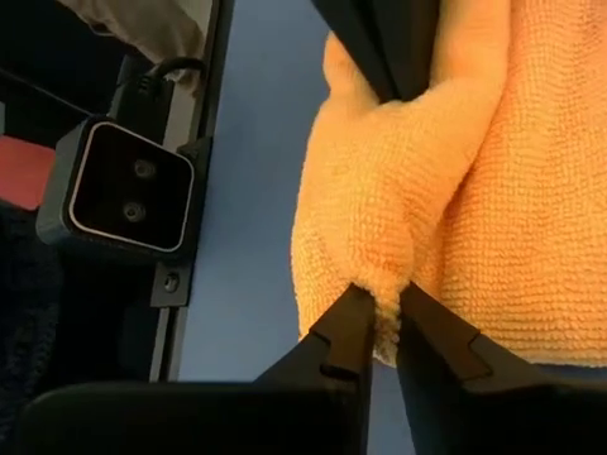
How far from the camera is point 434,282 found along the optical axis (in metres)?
0.111

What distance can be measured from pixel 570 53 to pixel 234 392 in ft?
0.417

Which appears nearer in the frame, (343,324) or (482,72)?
(343,324)

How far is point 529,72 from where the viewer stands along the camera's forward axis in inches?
4.42

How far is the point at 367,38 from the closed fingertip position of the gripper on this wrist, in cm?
7.1

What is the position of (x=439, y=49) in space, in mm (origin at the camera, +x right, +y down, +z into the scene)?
(40, -52, 116)

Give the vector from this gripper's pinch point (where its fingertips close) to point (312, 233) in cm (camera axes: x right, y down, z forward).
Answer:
(-1.8, -1.7, 0.0)

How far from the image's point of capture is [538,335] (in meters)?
0.091

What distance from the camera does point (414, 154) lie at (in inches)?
4.07

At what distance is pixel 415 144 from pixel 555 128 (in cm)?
3.9

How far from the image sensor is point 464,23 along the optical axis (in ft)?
0.374

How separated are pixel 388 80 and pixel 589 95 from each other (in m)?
0.054

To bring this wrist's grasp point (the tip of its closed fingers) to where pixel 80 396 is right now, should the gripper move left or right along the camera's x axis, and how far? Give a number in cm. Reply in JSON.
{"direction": "left", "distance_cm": 3.9}

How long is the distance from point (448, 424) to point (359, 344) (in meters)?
0.020

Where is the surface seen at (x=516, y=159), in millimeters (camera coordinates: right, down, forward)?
(57, -18, 105)

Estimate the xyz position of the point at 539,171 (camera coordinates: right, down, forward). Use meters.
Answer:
(0.062, -0.015, 0.102)

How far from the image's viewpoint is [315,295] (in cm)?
10.5

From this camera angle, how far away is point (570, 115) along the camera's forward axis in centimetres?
10.3

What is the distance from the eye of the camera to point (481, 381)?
5.7 centimetres

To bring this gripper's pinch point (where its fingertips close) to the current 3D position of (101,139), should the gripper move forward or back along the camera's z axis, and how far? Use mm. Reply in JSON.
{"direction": "forward", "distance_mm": 69}

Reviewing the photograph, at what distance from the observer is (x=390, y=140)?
10.8cm

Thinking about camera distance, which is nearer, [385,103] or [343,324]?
[343,324]

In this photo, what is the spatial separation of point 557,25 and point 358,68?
60mm
